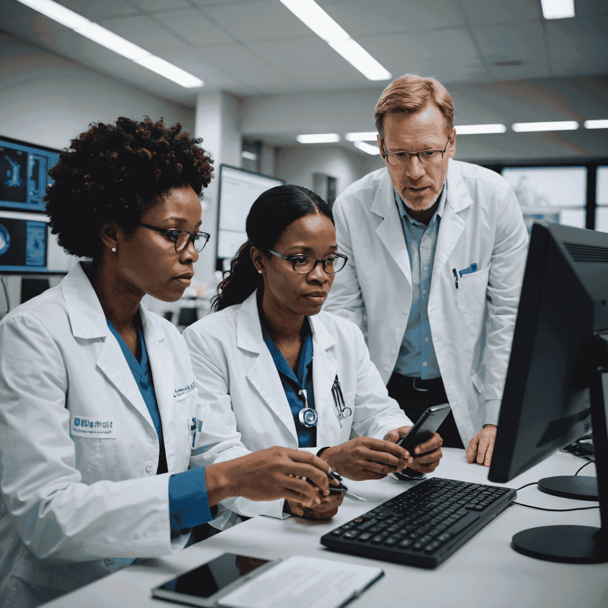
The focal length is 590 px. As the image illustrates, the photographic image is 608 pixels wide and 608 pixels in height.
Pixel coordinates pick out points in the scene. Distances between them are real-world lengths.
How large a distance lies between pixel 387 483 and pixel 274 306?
1.80ft

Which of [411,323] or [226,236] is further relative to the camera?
[226,236]

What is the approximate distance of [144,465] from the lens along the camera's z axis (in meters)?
1.08

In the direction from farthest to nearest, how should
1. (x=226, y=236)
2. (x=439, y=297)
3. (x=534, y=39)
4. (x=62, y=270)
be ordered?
(x=226, y=236) > (x=534, y=39) > (x=62, y=270) > (x=439, y=297)

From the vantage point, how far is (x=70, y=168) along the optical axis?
3.82 ft

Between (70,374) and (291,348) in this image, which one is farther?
(291,348)

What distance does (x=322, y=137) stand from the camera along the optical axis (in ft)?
24.3

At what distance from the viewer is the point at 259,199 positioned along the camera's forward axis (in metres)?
1.61

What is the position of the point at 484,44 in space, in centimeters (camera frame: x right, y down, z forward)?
(149, -213, 487)

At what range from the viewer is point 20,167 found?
3197 mm

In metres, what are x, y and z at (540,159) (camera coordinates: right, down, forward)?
(3.04, -1.85, 7.58)

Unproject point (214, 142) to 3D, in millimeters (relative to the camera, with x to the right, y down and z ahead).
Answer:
(-978, -1760, 6453)

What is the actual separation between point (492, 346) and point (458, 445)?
345 mm

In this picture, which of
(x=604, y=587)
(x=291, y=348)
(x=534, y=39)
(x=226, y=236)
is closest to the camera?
(x=604, y=587)

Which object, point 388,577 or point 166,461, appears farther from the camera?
point 166,461

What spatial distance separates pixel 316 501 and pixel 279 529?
0.31 ft

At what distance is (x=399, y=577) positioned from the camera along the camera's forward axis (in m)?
0.76

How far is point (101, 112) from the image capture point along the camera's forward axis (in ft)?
19.2

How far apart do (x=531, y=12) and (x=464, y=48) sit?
774mm

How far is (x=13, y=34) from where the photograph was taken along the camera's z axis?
16.2ft

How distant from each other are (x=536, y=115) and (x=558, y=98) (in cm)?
24

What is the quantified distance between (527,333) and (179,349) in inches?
30.3

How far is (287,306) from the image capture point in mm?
1509
